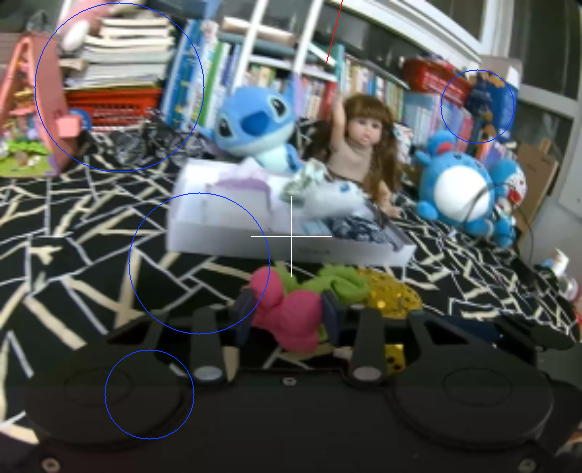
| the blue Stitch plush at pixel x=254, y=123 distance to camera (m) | 0.419 |
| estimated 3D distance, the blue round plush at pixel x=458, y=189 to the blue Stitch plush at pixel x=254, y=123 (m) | 0.463 |
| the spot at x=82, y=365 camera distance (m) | 0.049 |
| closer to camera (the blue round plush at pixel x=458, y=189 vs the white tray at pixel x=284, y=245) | white tray |
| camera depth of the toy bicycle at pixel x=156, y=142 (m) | 0.447 |
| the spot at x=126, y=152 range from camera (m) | 0.413 |
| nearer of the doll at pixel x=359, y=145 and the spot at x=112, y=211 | spot at x=112, y=211 |
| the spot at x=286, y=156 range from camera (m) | 0.483 |
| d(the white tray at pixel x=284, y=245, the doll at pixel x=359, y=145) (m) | 0.337 |
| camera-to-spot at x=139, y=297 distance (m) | 0.189 |
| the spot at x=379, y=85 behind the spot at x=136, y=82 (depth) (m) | 0.238 |
